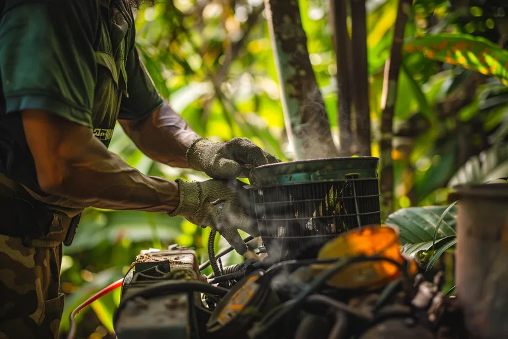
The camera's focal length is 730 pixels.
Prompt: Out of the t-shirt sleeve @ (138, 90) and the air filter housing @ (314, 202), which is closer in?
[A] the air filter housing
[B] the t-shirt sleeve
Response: A

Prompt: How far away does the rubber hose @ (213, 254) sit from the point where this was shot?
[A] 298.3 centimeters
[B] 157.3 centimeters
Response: B

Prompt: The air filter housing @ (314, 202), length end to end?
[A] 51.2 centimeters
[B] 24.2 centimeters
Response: B

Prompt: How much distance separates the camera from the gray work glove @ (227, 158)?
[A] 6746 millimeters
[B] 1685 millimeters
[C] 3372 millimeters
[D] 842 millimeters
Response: B

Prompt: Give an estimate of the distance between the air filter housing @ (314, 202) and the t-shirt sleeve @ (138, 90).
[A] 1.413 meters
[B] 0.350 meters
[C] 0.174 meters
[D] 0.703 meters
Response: D

